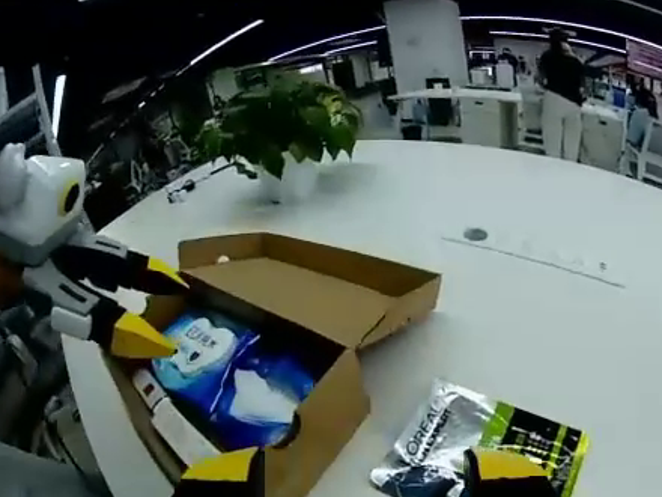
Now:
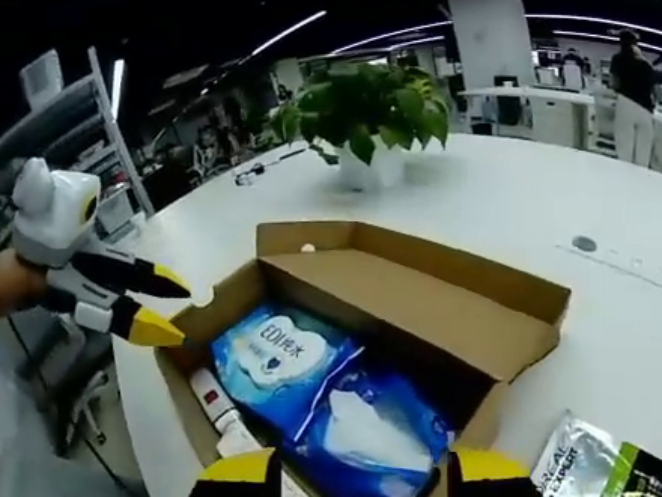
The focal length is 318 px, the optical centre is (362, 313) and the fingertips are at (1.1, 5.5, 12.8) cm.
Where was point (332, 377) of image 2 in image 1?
[236, 360]
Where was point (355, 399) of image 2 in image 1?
[253, 376]
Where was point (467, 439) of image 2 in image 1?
[323, 392]
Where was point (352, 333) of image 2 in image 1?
[252, 325]
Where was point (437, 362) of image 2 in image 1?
[313, 340]
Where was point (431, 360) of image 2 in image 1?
[304, 339]
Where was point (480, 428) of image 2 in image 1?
[345, 391]
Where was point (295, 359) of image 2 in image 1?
[210, 350]
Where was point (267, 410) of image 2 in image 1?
[189, 392]
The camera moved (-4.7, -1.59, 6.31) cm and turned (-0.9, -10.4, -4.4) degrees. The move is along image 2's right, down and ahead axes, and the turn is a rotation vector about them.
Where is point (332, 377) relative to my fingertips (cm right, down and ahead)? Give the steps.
In image 1: (236, 360)
Lens distortion: too large to triangulate
Depth: about 23.6 cm
Right of the camera = (x - centre x) * depth / focal length = (332 - 362) * 23.6 / 318 = -2.2 cm
Down from the camera = (y - centre y) * depth / focal length = (377 - 313) * 23.6 / 318 = 4.7 cm
From the fingertips = (right, down, depth) - fingertips = (-2.2, 4.7, 23.6) - (1.1, 5.5, 12.8) = (-3.3, -0.8, 10.8) cm
Between the fingers? no
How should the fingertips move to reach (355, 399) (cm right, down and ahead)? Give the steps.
In image 1: (253, 376)
Lens distortion: too large to triangulate
Depth: about 22.1 cm
Right of the camera = (x - centre x) * depth / focal length = (355 - 362) * 22.1 / 318 = -0.5 cm
Down from the camera = (y - centre y) * depth / focal length = (399 - 313) * 22.1 / 318 = 6.0 cm
From the fingertips = (right, down, depth) - fingertips = (-0.5, 6.0, 22.1) - (1.1, 5.5, 12.8) = (-1.6, 0.5, 9.3) cm
Between the fingers? no
